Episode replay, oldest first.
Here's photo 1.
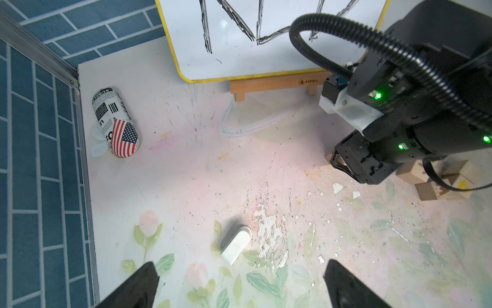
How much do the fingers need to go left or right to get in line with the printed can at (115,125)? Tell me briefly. Close to 254 mm to the left.
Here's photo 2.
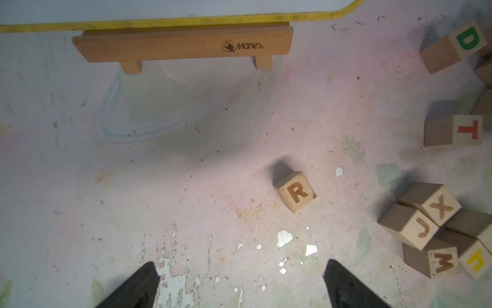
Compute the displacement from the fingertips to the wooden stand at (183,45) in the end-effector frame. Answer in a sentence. Go 51 mm to the left, 107 mm up and 120 mm forward.
